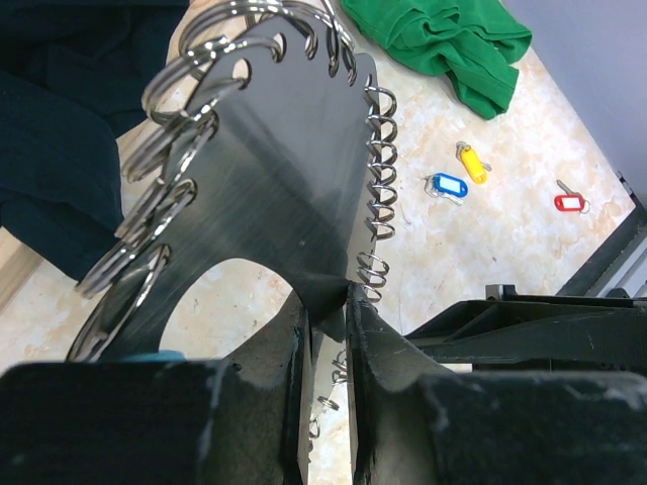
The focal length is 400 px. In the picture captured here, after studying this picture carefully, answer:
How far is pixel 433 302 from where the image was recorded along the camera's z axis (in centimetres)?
42.1

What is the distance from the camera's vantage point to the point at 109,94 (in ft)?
0.93

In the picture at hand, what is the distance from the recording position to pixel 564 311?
0.615 ft

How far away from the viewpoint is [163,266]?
88 millimetres

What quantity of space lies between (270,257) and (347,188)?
34 mm

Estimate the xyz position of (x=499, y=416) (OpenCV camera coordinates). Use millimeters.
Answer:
(14, 14, 31)

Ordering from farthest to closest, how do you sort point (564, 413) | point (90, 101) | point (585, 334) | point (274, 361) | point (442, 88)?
point (442, 88) → point (90, 101) → point (585, 334) → point (274, 361) → point (564, 413)

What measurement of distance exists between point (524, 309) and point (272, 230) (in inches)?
6.10

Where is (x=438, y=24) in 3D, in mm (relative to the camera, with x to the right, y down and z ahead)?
(127, -252, 452)

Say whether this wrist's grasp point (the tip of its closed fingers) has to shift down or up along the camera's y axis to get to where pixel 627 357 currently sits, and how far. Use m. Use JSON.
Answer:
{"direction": "down", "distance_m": 0.028}

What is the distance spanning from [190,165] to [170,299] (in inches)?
1.24

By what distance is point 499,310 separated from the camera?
8.34 inches

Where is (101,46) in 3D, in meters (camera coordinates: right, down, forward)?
(-0.163, -0.140, 0.279)

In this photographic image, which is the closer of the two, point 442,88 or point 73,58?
point 73,58

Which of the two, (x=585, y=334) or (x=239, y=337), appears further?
(x=239, y=337)

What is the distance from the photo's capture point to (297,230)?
0.12 m

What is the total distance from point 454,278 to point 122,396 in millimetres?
435

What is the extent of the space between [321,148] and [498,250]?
16.24 inches

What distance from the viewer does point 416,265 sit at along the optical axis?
42.3 cm

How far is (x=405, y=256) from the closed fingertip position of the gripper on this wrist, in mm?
284

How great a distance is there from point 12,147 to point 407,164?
1.160ft

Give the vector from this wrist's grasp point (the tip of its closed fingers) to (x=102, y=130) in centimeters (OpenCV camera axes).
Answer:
(-15.7, -9.7, 12.2)

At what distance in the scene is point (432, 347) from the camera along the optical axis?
0.19 metres

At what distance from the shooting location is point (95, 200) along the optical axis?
0.26m

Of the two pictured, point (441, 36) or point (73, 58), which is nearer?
point (73, 58)

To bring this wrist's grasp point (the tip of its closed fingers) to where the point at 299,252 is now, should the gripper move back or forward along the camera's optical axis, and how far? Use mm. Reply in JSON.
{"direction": "back", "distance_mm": 28}

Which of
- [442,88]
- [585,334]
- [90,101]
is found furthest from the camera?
[442,88]
